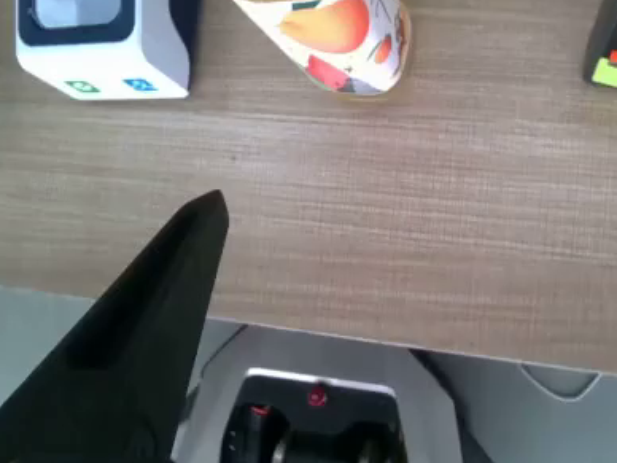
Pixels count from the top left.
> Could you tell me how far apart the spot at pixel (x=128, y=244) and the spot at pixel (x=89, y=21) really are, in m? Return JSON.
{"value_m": 0.146}
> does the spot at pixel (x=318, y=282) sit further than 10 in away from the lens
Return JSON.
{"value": true}
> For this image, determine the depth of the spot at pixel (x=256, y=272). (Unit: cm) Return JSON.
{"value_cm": 34.8}
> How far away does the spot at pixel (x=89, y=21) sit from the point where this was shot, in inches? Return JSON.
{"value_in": 13.5}
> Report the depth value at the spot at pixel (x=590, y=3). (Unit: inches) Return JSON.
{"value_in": 11.5}
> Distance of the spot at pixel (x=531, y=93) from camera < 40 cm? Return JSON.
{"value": true}
